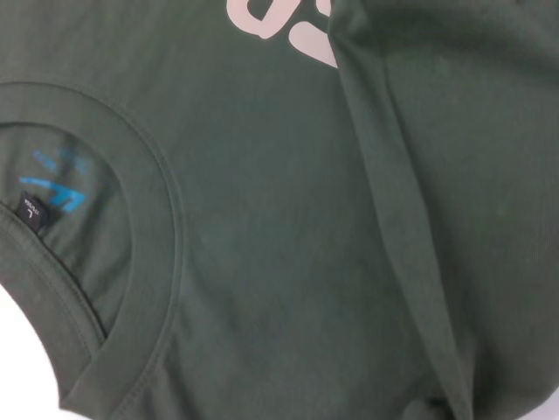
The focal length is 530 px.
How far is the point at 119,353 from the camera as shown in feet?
0.793

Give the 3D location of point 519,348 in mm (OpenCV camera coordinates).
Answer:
(93, 54, 212)

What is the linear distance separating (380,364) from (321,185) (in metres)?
0.081

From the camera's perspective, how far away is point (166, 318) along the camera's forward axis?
241mm

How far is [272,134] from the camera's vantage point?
0.246 metres

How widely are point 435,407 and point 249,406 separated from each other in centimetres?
7.8

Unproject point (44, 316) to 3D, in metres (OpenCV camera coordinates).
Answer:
(-0.112, 0.049, 0.250)

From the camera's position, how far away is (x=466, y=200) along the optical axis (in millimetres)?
227

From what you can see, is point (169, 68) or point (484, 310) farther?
point (169, 68)

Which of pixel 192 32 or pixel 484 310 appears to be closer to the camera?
pixel 484 310

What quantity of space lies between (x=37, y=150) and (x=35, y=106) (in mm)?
22

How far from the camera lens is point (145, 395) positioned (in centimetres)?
23.8

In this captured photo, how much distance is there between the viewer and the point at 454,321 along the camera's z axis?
0.220m

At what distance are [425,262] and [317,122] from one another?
7.9 centimetres

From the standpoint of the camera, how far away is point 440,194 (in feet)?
0.753

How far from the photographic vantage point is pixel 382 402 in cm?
22.1

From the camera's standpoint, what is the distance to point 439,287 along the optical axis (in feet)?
0.731

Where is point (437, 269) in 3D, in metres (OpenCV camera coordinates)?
(0.064, 0.024, 0.224)

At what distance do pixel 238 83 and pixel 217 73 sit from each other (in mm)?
12

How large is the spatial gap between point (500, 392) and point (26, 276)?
216mm
